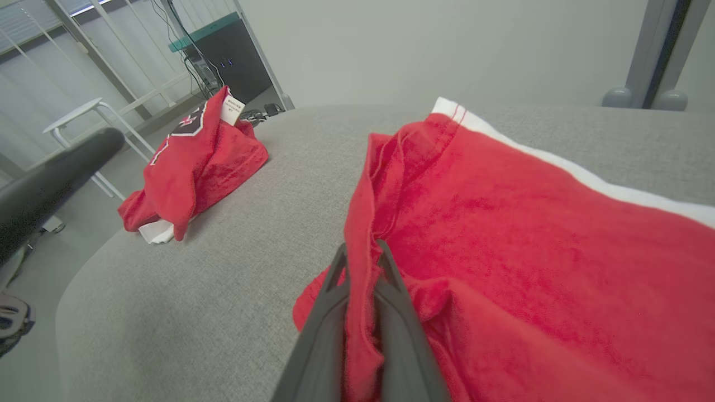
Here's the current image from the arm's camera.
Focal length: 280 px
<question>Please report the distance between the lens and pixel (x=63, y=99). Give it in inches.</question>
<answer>80.5 inches</answer>
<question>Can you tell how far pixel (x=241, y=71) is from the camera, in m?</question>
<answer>1.848 metres</answer>
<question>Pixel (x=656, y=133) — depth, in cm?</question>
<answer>19.6 centimetres</answer>
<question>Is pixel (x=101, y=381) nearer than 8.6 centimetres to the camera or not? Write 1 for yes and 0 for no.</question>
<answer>0</answer>
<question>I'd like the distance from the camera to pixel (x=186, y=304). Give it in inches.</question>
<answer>8.9 inches</answer>
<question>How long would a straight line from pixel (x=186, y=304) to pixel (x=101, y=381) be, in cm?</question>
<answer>8.7 centimetres</answer>
